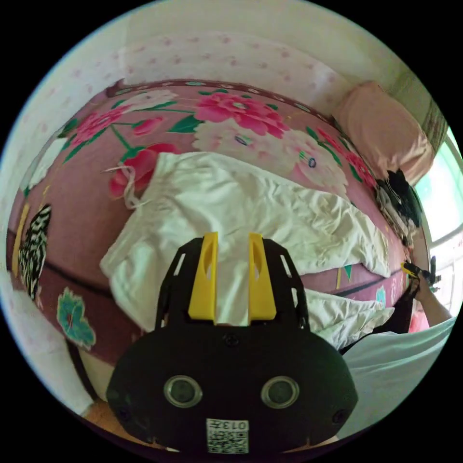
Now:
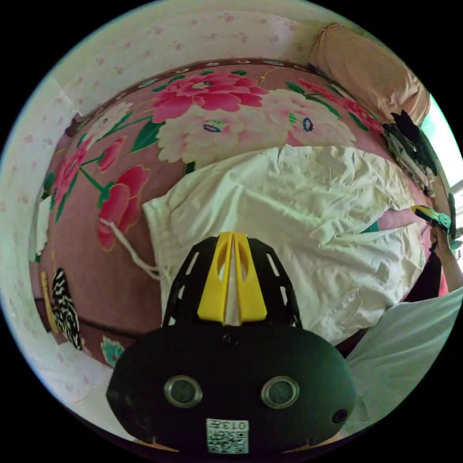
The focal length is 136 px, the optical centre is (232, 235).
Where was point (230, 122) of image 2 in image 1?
[255, 141]
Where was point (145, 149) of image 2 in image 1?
[182, 134]
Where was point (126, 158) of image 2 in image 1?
[162, 134]
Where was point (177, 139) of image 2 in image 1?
[211, 137]
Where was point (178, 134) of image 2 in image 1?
[213, 135]
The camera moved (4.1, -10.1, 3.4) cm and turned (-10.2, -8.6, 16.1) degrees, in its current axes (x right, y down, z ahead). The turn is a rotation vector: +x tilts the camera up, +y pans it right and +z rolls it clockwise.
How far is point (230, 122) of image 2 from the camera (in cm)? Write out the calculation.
In image 1: (255, 141)
Lens distortion: too large to triangulate
Estimated depth ≈ 32.4 cm
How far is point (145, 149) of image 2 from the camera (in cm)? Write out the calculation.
In image 1: (182, 134)
Lens distortion: too large to triangulate
Estimated depth ≈ 31.6 cm
